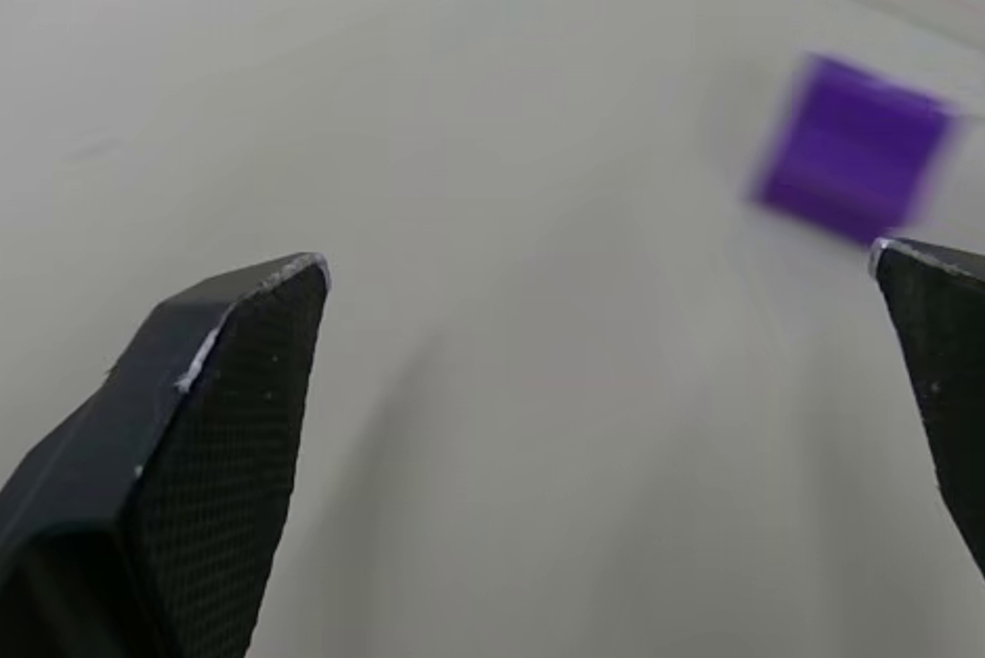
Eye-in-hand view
Input: how wide would u say the purple block is
Output: Just about 29 millimeters.
